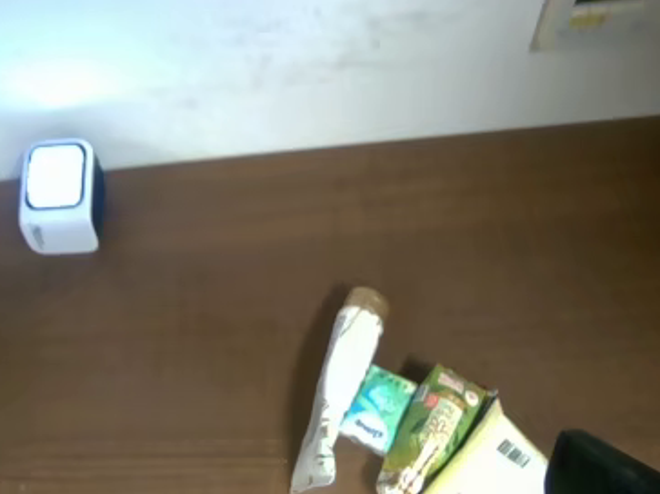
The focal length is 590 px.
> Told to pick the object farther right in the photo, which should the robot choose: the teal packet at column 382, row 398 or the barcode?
The barcode
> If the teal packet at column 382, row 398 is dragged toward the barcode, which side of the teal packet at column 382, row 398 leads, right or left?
Right
